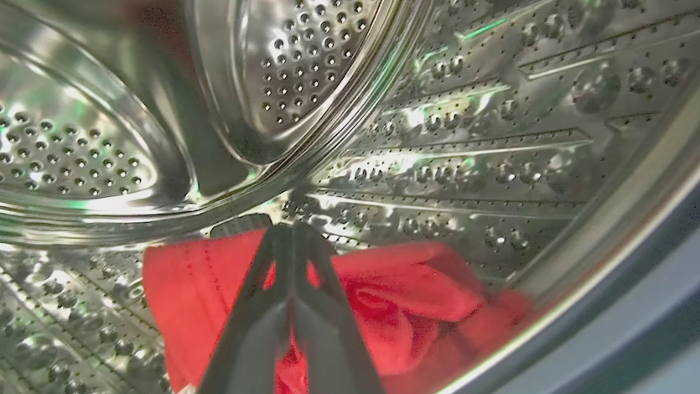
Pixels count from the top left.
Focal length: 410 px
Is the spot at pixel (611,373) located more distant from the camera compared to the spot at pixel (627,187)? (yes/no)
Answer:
No
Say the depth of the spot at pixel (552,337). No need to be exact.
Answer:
18 centimetres
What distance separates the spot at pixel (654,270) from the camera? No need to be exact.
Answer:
16 centimetres
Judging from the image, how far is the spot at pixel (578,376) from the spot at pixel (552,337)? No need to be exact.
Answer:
2 centimetres
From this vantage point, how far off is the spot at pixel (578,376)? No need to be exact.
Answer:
16 centimetres
